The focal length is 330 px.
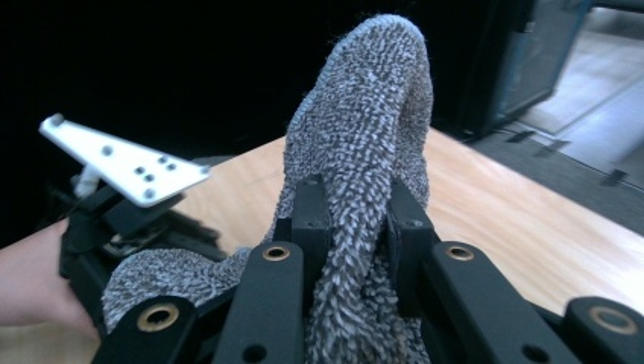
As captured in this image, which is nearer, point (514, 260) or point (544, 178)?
point (514, 260)

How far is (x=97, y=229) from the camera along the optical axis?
0.194 m

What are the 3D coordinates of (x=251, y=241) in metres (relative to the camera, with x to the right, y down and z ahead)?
(-0.077, 0.066, 0.370)

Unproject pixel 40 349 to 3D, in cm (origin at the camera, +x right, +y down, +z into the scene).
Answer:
(-25.2, 15.0, 29.5)

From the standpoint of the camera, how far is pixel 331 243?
0.079 metres

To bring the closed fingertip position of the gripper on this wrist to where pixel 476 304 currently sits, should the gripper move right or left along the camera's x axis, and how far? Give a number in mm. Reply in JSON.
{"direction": "right", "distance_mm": 19}

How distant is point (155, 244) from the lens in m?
0.223

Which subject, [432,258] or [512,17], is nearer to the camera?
[432,258]

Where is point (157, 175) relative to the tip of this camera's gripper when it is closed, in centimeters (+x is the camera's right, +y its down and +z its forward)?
(-10.2, -1.3, 7.5)

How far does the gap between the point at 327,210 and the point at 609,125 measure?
206.2 centimetres

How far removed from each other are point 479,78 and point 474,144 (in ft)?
1.102

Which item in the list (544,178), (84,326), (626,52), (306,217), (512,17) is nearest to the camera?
(306,217)

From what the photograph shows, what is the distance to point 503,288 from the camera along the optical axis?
0.202 ft

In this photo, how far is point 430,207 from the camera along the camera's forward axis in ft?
1.281

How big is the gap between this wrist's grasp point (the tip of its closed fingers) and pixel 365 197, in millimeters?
28

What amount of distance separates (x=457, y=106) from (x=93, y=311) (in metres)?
1.509

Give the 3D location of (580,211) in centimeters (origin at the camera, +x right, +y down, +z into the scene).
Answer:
(29.4, 3.2, 36.9)

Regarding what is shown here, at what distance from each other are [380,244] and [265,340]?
0.042 meters

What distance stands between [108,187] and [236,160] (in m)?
0.298

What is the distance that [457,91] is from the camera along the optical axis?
139.9 centimetres

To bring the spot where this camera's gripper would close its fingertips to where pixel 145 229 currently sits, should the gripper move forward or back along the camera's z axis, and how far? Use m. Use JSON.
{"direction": "forward", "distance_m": 0.104}

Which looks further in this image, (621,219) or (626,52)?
(626,52)

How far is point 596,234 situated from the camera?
0.344 meters

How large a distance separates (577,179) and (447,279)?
5.301 feet

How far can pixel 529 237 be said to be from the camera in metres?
0.347

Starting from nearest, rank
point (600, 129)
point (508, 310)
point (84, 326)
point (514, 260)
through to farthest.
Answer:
point (508, 310) < point (84, 326) < point (514, 260) < point (600, 129)

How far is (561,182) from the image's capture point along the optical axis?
1.318 meters
